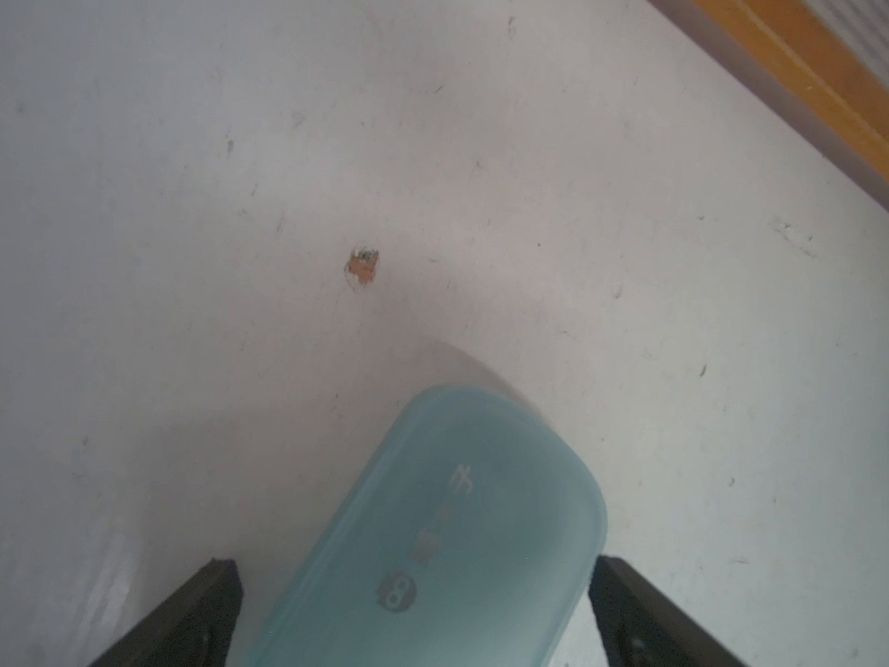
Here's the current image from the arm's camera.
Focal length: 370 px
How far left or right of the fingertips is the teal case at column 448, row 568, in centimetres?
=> 1.5 centimetres to the right
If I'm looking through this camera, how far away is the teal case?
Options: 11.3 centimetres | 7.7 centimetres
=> 11.3 centimetres
